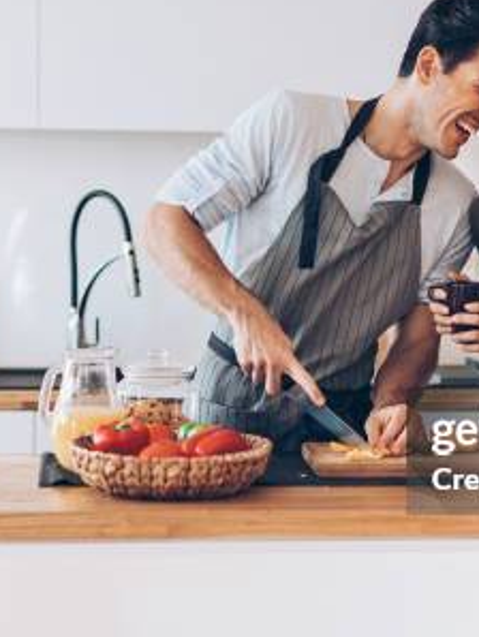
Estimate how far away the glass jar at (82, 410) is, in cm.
245.9
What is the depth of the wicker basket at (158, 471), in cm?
222.7
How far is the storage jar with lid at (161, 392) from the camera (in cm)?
253.9
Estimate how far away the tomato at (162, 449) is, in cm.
223.6
